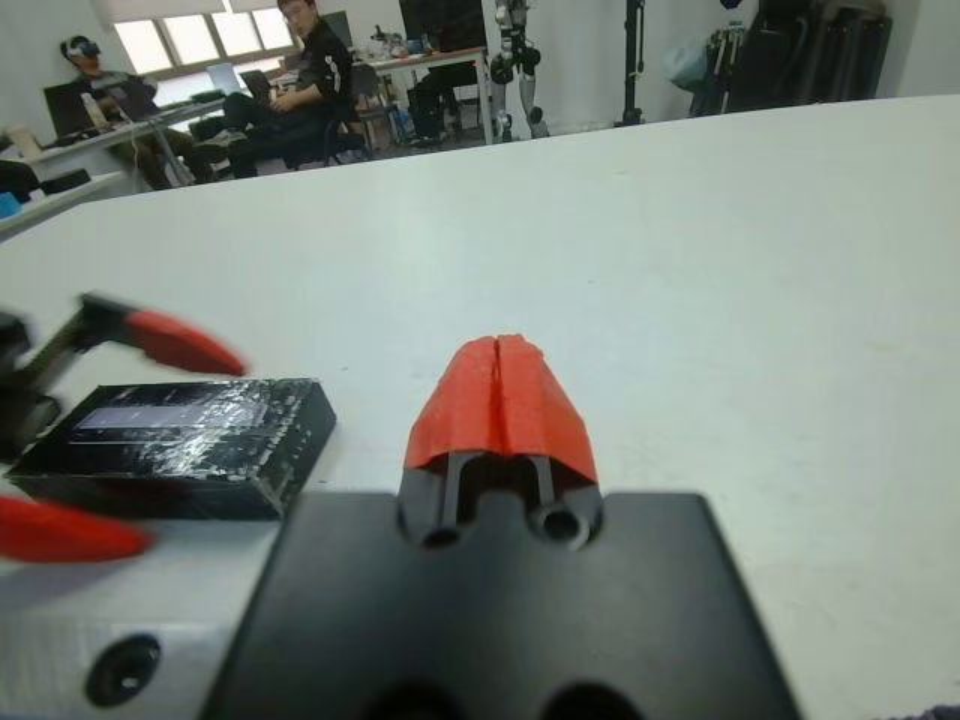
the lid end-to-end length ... 111 millimetres.
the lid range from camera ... 166 millimetres.
